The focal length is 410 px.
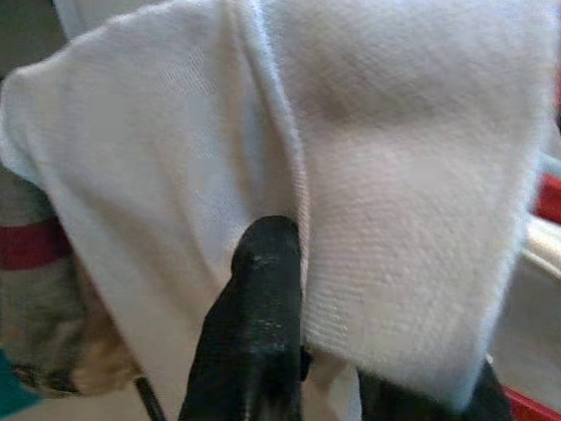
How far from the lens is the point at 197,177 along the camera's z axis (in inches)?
4.00

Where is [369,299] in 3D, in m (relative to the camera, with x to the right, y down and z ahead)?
(0.014, 0.014, 0.064)

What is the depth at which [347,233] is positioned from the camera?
71 millimetres

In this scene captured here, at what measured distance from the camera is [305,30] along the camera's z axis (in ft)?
0.224

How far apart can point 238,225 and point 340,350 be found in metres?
0.043

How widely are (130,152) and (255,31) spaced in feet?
0.198

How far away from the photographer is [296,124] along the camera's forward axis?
0.241 ft

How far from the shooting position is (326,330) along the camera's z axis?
6.7cm

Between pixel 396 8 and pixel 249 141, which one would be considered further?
pixel 249 141

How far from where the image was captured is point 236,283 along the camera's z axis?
0.229 feet

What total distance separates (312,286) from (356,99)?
0.108 feet

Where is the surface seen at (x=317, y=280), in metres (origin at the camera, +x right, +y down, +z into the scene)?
(0.007, 0.012, 0.072)

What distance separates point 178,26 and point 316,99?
4.1cm

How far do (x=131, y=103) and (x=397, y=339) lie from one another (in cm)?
8.8

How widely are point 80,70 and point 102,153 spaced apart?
0.024 metres

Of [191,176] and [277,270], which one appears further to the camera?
[191,176]

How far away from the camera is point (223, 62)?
82mm

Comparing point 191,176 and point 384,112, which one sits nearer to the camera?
point 384,112

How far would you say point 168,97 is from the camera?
9.7 centimetres

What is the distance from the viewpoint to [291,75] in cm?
7.1

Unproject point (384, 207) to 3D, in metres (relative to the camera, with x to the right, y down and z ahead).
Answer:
(0.017, 0.000, 0.066)
